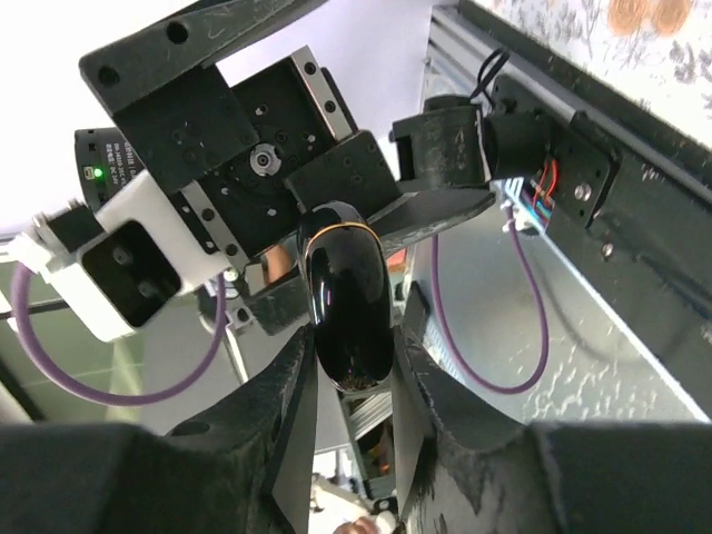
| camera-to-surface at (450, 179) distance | 41.1 cm |
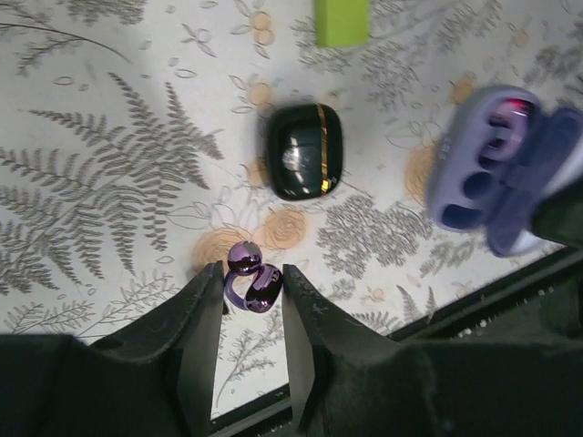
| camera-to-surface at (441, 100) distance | 25.4 cm |
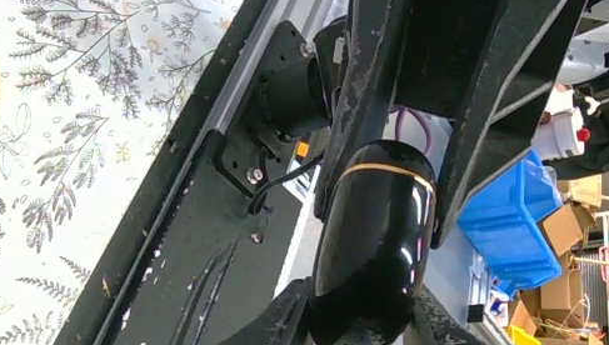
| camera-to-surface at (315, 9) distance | 63.1 cm |
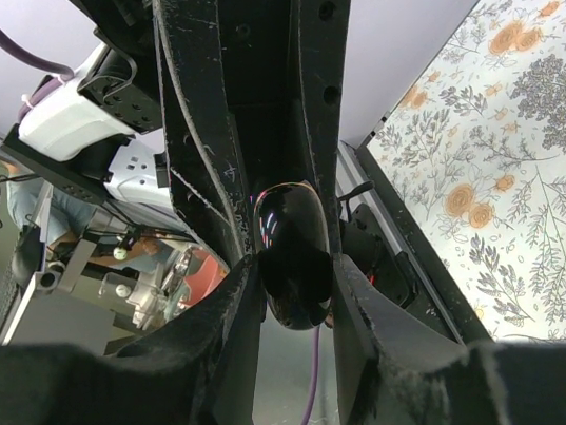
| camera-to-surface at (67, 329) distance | 244.4 cm |
